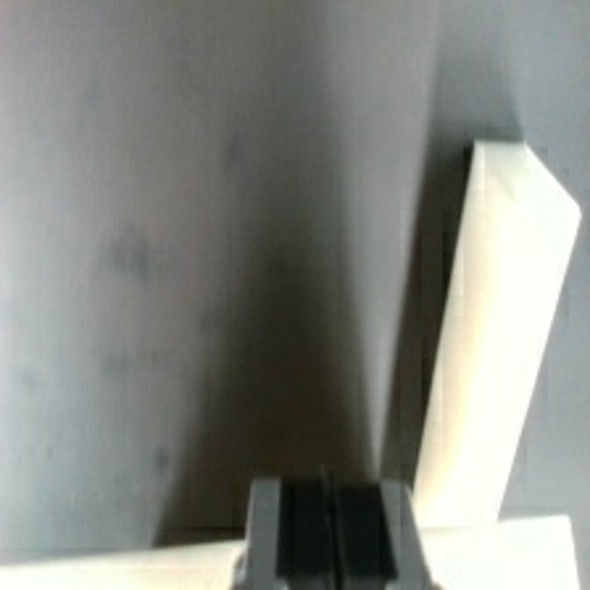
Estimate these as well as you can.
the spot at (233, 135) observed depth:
14.1 cm
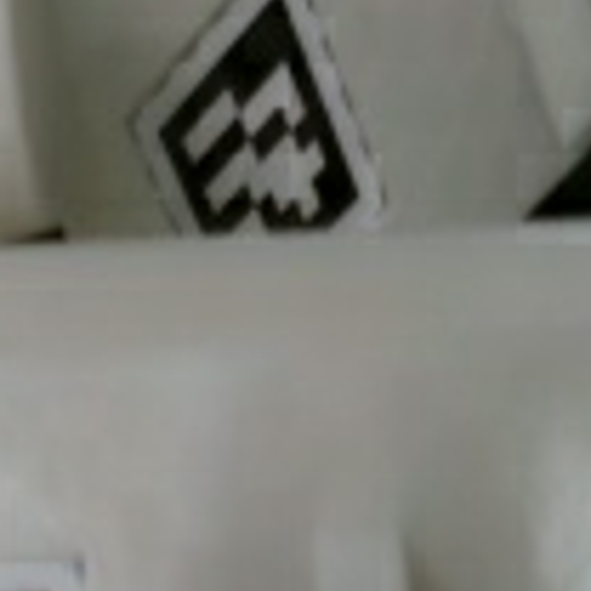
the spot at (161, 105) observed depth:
12.0 cm
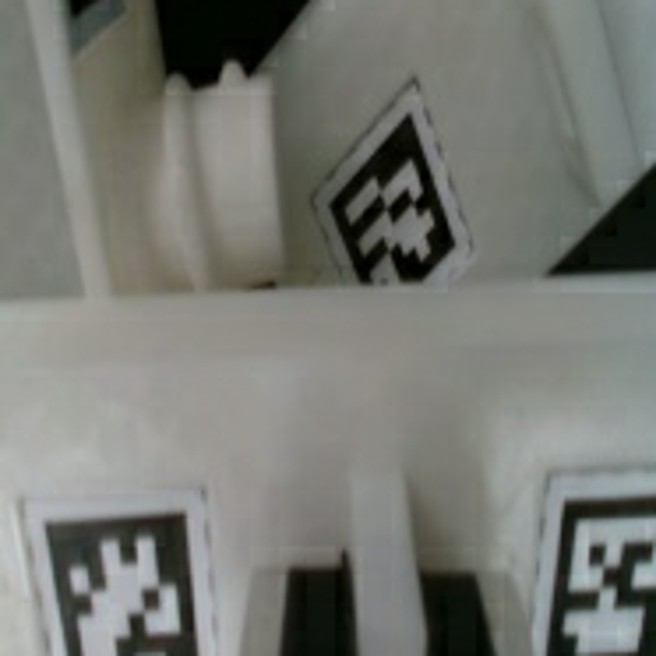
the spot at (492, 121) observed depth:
11.3 cm
